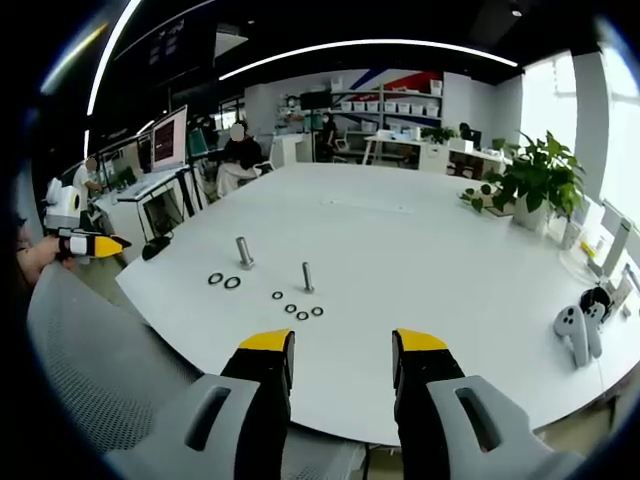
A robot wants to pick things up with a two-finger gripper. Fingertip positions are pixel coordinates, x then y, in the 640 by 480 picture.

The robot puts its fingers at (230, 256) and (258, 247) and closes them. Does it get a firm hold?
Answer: Yes

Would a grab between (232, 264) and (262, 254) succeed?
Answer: No

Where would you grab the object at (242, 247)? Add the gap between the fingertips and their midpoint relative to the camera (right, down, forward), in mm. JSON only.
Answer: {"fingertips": [[233, 252], [255, 251]], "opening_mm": 51, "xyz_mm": [-185, 27, 403]}

